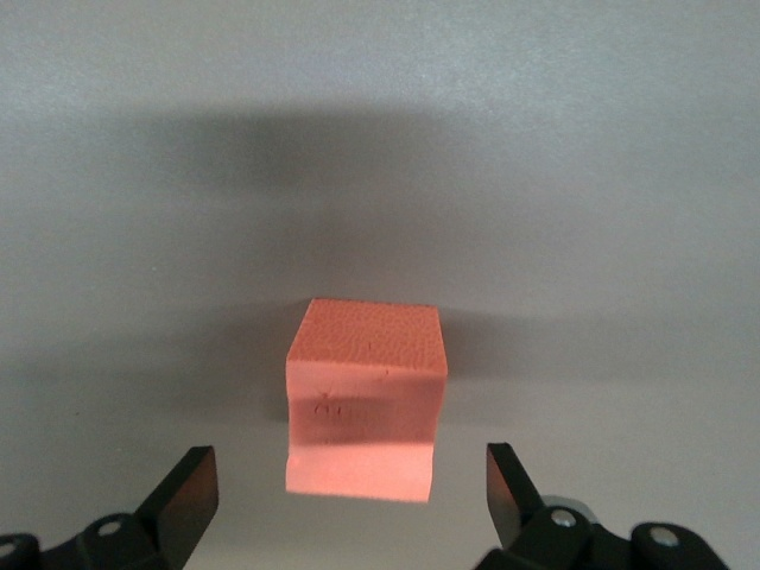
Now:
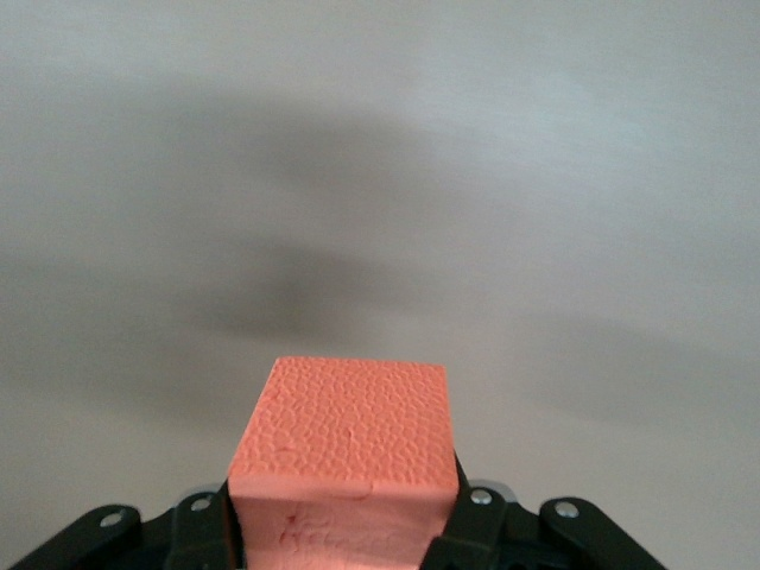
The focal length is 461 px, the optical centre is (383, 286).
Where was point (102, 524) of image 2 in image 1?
on the gripper
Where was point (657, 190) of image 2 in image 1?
[330, 74]
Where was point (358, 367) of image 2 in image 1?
moved
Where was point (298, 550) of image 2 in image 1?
moved
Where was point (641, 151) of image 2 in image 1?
[279, 18]
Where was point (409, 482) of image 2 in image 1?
moved
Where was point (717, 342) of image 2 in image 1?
[515, 281]
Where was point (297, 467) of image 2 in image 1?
moved
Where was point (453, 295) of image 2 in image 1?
[126, 307]
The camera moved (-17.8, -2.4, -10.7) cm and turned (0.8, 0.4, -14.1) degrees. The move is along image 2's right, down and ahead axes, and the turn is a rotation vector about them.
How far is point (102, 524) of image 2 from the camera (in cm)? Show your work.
Same point in image 1: it moves with the camera, so can't triangulate
Depth by eye ≈ 10.2 cm
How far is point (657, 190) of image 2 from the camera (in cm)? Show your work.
Same point in image 1: (330, 74)
Lens distortion: small
With the camera's turn undone = (330, 74) rotated by (-0.8, -0.4, 14.1) degrees = (379, 75)
Shift in x = 379 - 657 = -278 px
Pixels from centre = 379 - 383 = -4 px
Depth = (focal length · move right - pixels from centre · move ahead) / shift = (461 · (-17.8) - (-4) · (-10.7)) / (-278) = (-8205.8 - 42.8) / (-278) = -8248.6 / (-278) = 29.7 cm
